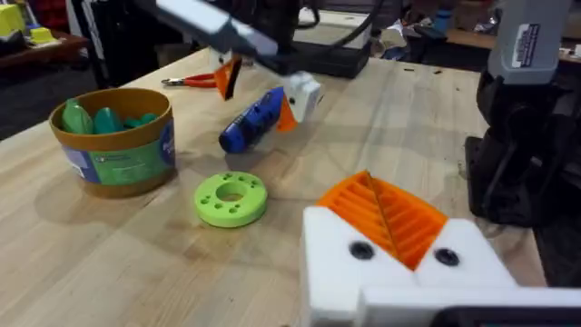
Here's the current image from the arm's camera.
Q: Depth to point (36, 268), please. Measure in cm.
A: 33.6
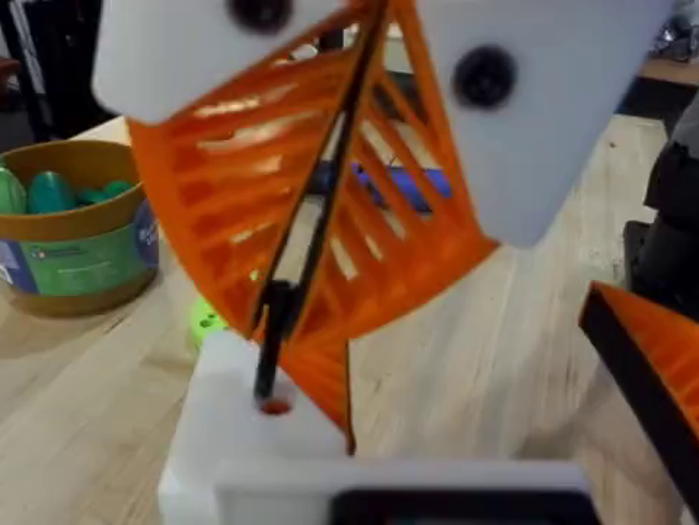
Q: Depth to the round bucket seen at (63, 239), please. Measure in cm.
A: 37.1
